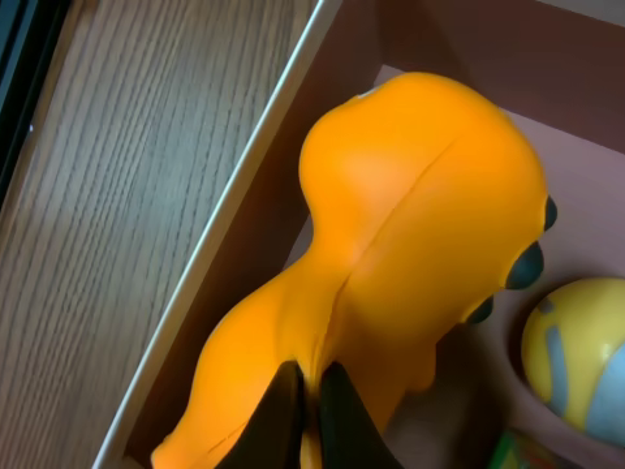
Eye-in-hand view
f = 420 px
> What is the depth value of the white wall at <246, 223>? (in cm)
Somewhere near 15 centimetres.
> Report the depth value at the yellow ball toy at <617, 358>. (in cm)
I'd say 13 centimetres.
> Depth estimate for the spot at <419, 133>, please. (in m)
It's roughly 0.10 metres from the lens.
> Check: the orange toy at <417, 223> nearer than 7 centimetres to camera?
Nope
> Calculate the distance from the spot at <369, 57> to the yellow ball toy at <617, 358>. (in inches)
About 6 inches.
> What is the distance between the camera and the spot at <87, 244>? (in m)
0.25 metres from the camera.
